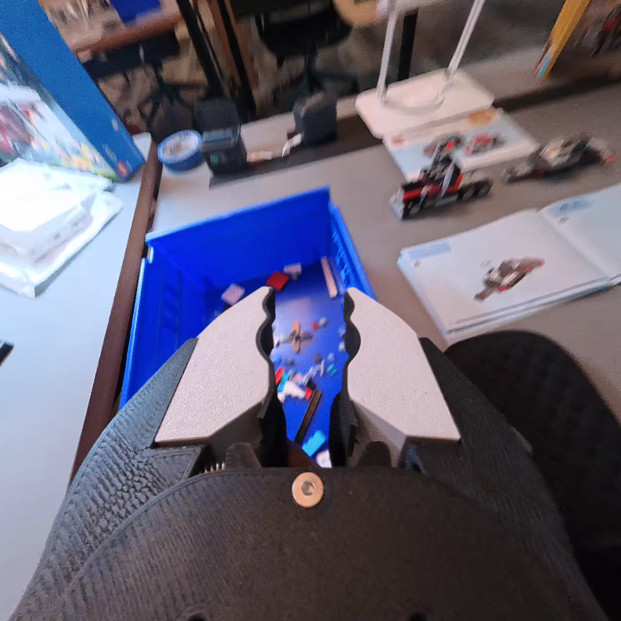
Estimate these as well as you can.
The actual distance between the blue bin at x=215, y=248 and the black strip at x=309, y=415 is close to 224 millimeters.
In terms of distance to the camera, between the black strip at x=309, y=415 and the blue bin at x=215, y=248 the larger belongs to the blue bin.
The distance of pixel x=110, y=55 from pixel x=255, y=80 is about 1291 millimeters.
In terms of distance to the camera, between pixel x=255, y=80 and pixel x=300, y=464 the larger belongs to pixel x=255, y=80.
The distance of pixel x=564, y=509 from pixel x=300, y=464 is about 205 millimeters.
Seen from the camera, of pixel x=604, y=605 and pixel x=110, y=55 the further one is pixel x=110, y=55.
